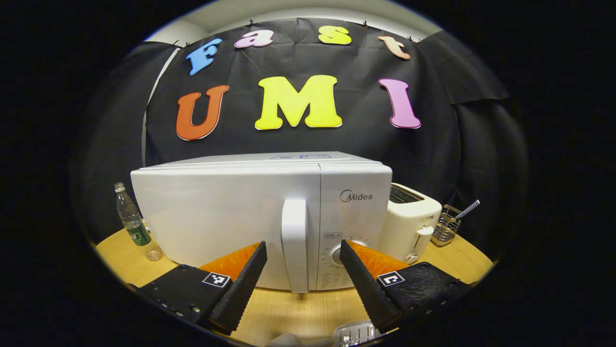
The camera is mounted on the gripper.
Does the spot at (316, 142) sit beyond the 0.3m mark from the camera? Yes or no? Yes.
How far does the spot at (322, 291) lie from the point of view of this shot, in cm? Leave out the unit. 18.4
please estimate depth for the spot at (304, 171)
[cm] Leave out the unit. 13.3
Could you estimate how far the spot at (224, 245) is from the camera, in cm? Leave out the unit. 15.1
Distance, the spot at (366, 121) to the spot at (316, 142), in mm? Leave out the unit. 232
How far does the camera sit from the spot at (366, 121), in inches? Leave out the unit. 21.9
